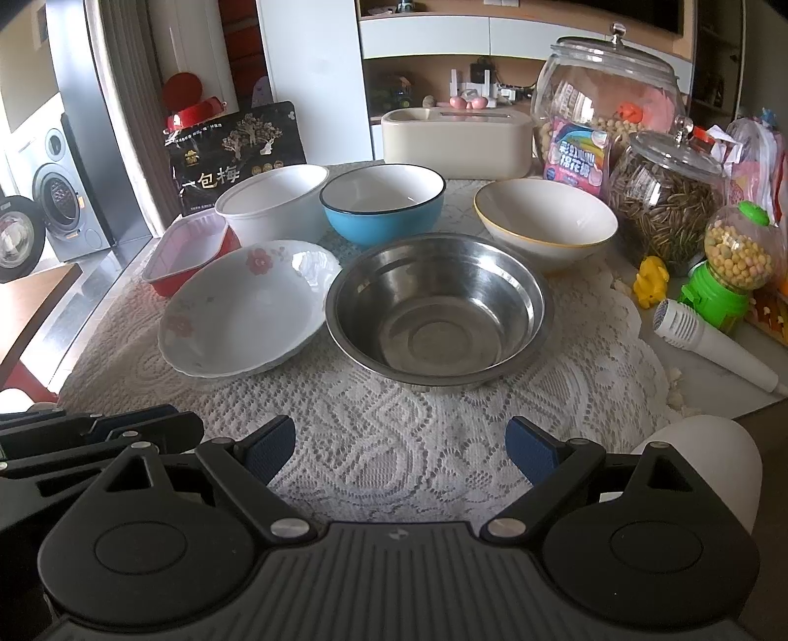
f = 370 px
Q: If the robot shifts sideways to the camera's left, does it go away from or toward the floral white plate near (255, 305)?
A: Toward
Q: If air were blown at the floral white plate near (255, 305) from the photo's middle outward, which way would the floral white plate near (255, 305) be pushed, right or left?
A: Left
